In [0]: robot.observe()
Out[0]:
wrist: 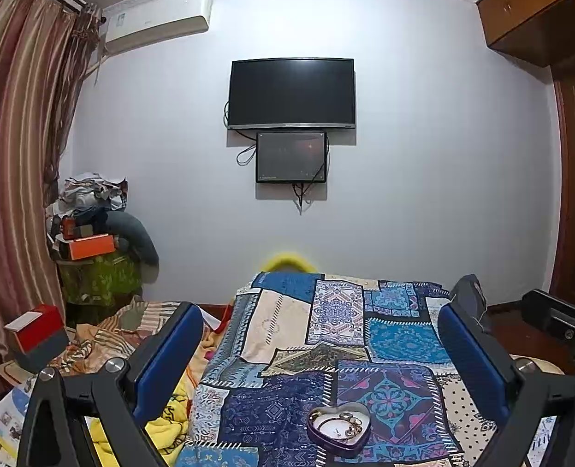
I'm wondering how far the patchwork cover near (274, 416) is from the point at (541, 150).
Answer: Somewhere around 94.4 inches.
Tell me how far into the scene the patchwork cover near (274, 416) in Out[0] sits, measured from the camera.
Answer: I'd estimate 16.0 inches.
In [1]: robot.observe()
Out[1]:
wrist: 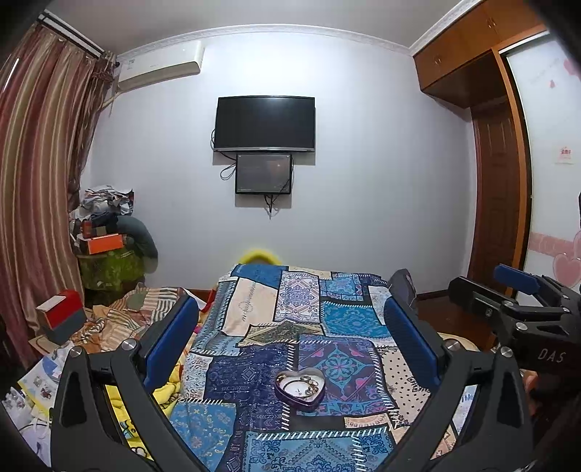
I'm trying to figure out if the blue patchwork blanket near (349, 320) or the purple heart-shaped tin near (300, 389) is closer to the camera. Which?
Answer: That's the purple heart-shaped tin.
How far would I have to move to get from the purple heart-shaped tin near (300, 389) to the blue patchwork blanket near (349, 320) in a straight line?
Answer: 18.2 inches or so.
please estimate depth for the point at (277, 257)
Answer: Its depth is about 67.0 inches.
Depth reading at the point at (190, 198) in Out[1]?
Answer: 62.0 inches.
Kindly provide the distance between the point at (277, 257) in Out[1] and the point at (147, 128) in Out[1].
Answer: Just about 61.5 inches.
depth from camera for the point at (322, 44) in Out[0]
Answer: It's roughly 57.8 inches from the lens.
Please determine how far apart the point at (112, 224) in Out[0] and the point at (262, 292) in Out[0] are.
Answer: About 43.6 inches apart.
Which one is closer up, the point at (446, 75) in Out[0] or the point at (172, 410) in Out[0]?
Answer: Closer: the point at (172, 410) in Out[0]
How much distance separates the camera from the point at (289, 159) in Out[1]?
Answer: Roughly 59.6 inches from the viewpoint.
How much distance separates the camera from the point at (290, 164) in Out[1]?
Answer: 59.8 inches or so.
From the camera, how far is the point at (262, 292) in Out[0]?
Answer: That's 35.1 inches.
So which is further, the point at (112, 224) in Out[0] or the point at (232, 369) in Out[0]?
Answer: The point at (112, 224) in Out[0], by depth.
